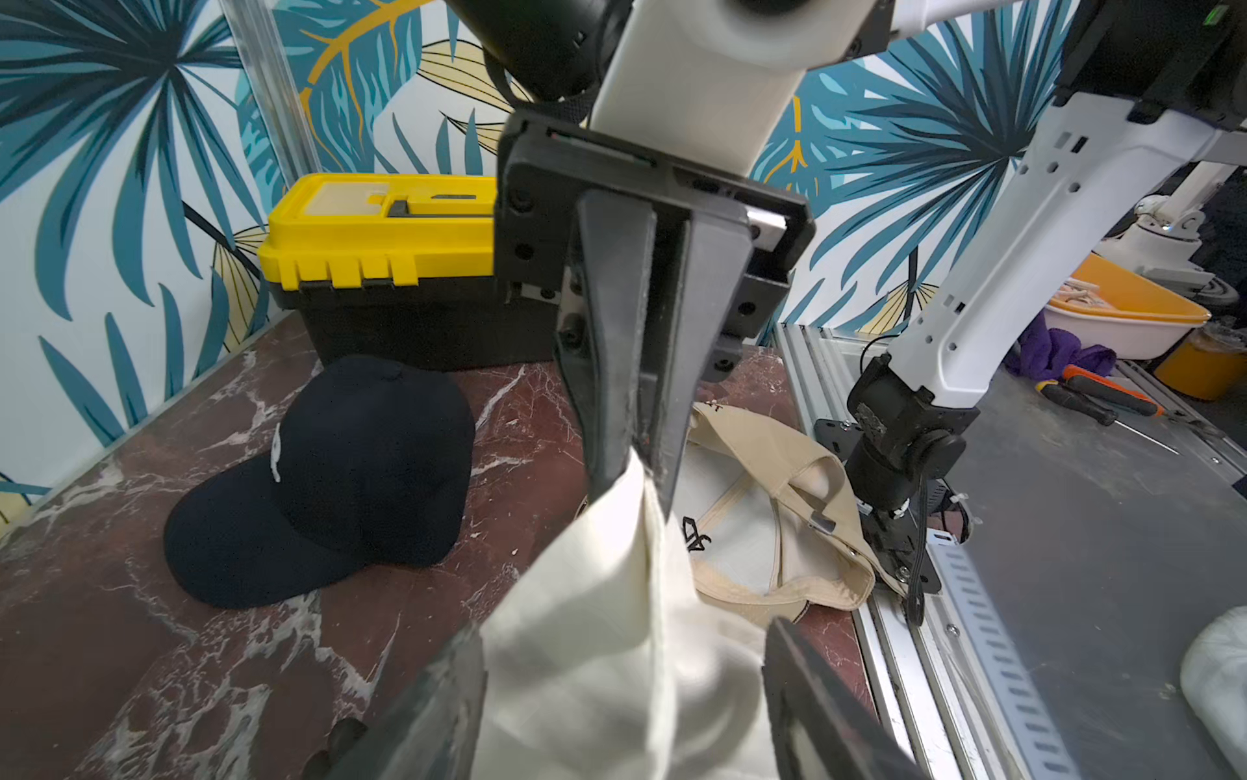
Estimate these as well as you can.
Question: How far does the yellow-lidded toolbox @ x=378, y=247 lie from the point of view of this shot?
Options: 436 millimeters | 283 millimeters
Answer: 436 millimeters

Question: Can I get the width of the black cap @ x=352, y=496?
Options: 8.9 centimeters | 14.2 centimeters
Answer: 14.2 centimeters

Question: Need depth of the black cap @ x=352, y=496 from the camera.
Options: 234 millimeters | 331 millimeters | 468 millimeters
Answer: 331 millimeters

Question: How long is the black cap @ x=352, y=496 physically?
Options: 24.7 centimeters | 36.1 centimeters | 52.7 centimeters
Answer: 24.7 centimeters

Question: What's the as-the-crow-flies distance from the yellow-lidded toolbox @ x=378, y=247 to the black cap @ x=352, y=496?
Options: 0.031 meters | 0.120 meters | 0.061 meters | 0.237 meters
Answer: 0.237 meters

